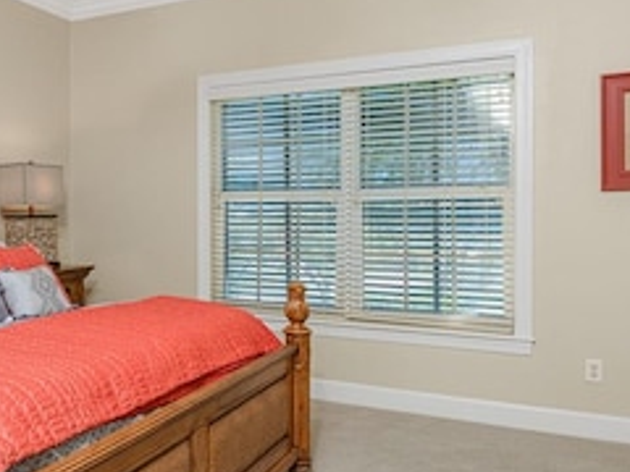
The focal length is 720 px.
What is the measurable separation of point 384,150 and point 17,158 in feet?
7.79

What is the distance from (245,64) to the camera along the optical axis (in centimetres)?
470

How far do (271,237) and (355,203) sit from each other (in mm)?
588

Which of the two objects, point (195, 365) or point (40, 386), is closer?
point (40, 386)

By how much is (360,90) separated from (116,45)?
179 cm

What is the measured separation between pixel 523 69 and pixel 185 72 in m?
2.06

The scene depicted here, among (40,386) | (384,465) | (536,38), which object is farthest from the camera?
(536,38)

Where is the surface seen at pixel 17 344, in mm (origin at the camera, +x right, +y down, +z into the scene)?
(-910, 335, 2041)

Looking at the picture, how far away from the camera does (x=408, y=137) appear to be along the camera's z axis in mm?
4507

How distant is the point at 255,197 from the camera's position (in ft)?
15.8

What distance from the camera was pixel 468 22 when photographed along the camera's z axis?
4.31 m

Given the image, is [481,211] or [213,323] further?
[481,211]

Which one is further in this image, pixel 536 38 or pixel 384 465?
pixel 536 38

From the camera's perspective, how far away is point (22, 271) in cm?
309

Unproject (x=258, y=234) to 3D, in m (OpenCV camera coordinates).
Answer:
(-0.41, -0.01, 4.81)

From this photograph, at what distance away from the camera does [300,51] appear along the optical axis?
15.1 feet

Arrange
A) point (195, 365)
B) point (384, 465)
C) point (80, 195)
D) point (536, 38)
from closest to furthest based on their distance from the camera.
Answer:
1. point (195, 365)
2. point (384, 465)
3. point (536, 38)
4. point (80, 195)

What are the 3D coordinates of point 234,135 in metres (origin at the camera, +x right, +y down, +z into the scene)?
(-0.57, -0.68, 4.83)

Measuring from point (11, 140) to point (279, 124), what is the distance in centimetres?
178

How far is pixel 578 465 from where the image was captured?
370 centimetres

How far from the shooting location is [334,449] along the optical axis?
365cm

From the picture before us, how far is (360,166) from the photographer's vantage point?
4.61 m

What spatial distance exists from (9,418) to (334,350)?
3.22m
